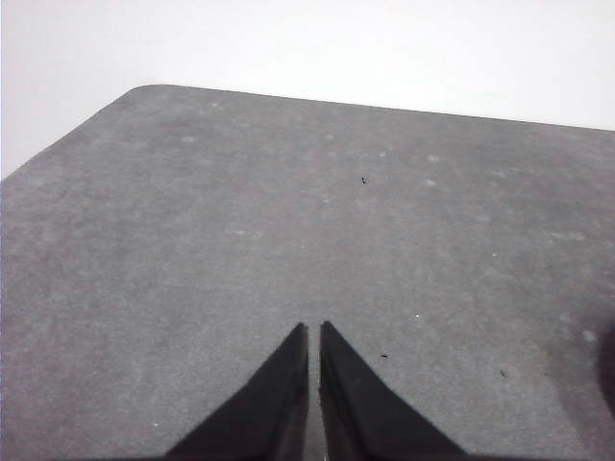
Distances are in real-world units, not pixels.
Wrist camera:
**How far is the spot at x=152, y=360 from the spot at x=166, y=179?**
I'd say 23.1 cm.

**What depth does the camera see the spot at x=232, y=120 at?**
Roughly 59.7 cm from the viewpoint.

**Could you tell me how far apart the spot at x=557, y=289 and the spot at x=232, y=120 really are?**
44.1 cm or so.

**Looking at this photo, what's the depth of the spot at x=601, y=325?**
Estimated at 31.7 cm.

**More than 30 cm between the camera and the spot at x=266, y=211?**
Yes.

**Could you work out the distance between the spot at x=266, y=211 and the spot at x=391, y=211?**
About 12.2 cm apart.

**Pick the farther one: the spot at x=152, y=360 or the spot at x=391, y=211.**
That would be the spot at x=391, y=211.

